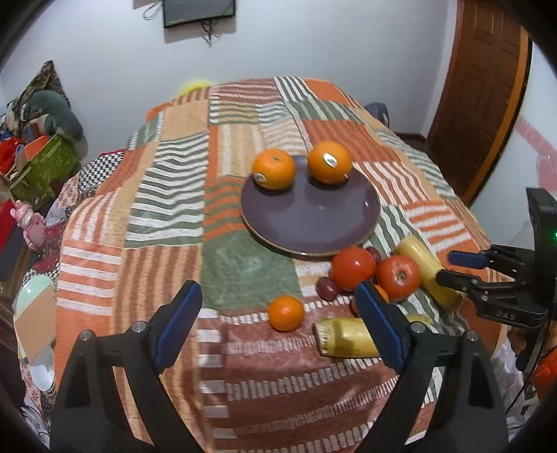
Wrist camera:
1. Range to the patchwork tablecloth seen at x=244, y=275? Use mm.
About 227 millimetres
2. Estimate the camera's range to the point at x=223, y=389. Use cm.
About 13.5 centimetres
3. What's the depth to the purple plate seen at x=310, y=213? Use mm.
About 287 millimetres
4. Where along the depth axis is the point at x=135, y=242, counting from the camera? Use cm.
About 25.2 centimetres
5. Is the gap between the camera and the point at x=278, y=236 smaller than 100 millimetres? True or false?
False
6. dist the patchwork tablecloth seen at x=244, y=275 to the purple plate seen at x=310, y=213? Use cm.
About 12.3 centimetres
